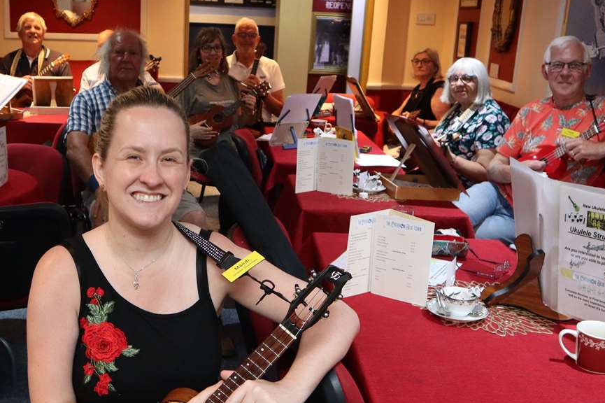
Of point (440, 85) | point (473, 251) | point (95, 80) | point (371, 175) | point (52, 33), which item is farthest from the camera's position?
point (52, 33)

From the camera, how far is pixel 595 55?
556 cm

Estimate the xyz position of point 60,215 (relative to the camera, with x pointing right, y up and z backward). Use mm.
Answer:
(-848, -49, -2428)

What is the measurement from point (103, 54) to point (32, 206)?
1.95 metres

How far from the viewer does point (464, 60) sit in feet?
15.4

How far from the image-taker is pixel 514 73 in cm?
695

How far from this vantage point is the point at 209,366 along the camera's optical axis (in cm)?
156

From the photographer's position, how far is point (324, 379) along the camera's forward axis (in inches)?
58.6

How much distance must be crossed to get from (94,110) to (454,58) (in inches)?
232

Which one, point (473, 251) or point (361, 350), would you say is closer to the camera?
point (361, 350)

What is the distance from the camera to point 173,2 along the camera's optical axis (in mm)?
8379

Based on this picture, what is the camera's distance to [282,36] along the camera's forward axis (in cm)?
967

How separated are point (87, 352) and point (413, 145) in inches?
85.8

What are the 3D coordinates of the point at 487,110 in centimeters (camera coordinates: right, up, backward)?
(112, 55, -460)

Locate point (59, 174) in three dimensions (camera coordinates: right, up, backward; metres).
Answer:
(-1.21, 0.14, -3.44)

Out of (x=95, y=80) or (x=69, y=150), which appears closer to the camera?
(x=69, y=150)

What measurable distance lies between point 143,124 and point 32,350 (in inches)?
21.0

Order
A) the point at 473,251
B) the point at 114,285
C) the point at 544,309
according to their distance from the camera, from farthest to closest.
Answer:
the point at 473,251 > the point at 544,309 > the point at 114,285

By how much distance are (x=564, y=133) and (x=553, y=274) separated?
2.16 meters

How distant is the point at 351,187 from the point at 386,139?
3.19 m

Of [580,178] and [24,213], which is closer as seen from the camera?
[24,213]

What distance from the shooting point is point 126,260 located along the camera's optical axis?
1.55 metres

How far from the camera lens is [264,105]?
610cm
